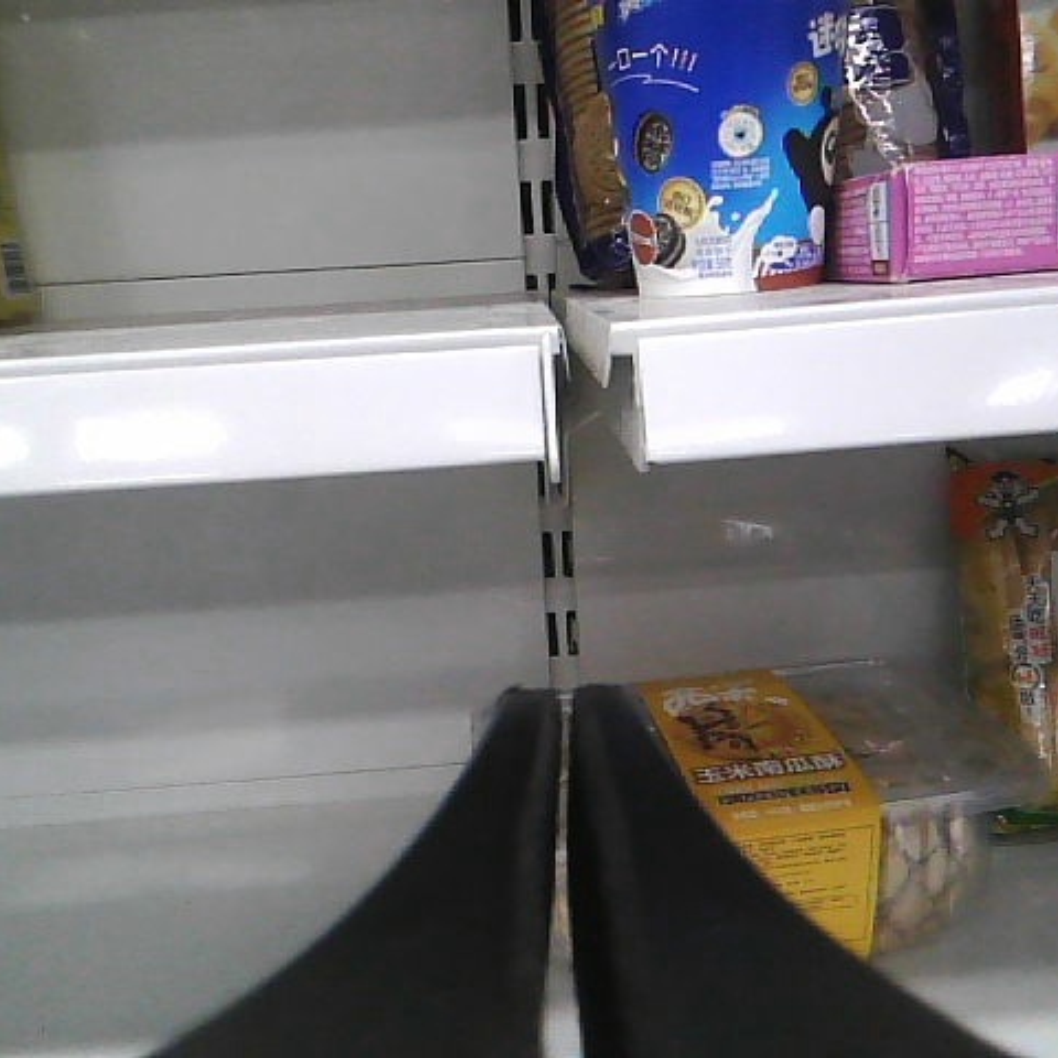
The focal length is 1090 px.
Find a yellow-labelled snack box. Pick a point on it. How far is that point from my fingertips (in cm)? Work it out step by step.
Where the fingertips would meet: at (567, 765), depth ≈ 12.0 cm
Yellow-labelled snack box: at (854, 776), depth ≈ 45.3 cm
Ahead = object depth - fingertip depth = 45.3 - 12.0 = 33.3 cm
Right of the fingertips ≈ 11.9 cm
Down from the fingertips ≈ 8.7 cm
Total distance = √(ahead² + right² + down²) = √(33.3² + 11.9² + 8.7²) = 36.4 cm
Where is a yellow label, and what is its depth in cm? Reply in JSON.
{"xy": [761, 761], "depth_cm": 46.8}
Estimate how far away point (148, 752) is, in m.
0.647
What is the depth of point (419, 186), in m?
0.583
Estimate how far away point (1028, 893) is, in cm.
52.1
